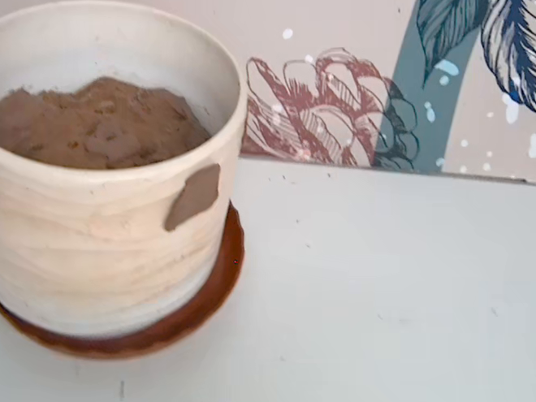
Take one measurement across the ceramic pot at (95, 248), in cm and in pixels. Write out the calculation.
Real span ≈ 24.2 cm
Edges: (71, 336), (102, 1)
Apparent span = √((102 - 71)² + (336 - 1)²) = 336 px
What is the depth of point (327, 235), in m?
0.533
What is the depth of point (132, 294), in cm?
36.2
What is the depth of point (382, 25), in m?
0.584
